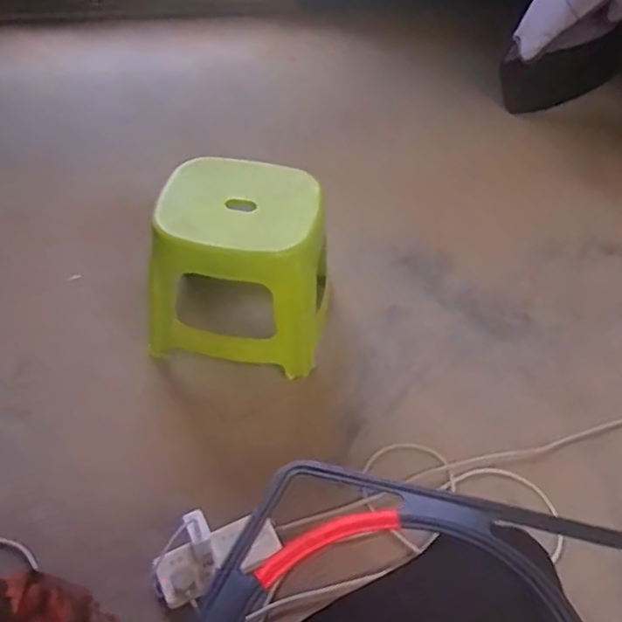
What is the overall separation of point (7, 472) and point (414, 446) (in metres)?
0.756

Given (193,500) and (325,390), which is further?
(325,390)

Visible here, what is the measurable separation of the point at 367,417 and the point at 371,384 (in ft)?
0.273

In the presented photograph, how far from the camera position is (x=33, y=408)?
48.49 inches

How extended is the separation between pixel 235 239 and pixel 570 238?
0.976m

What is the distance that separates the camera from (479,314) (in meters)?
1.563

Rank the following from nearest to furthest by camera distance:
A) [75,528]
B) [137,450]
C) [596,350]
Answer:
[75,528], [137,450], [596,350]

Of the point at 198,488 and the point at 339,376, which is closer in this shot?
the point at 198,488

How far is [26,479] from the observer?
44.63 inches

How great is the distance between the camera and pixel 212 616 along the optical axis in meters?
0.493

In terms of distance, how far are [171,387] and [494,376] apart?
26.79 inches

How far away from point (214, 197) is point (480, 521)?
0.878 metres

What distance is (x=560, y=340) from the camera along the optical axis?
1.382m

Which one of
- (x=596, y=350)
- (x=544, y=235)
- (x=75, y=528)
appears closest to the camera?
(x=75, y=528)

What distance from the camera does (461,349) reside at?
140.1cm

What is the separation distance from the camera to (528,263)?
1.624 metres

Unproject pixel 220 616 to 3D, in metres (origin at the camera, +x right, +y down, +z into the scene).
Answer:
(-0.072, 0.242, 0.492)

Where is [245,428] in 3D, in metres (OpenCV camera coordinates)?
(-0.126, 0.224, 1.186)

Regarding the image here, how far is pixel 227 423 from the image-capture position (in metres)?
1.205

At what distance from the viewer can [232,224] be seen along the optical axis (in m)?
1.230

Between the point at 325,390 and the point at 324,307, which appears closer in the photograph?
the point at 325,390

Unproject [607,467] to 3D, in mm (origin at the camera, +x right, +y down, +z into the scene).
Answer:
(556, 294, 1167)

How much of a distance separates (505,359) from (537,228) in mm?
525
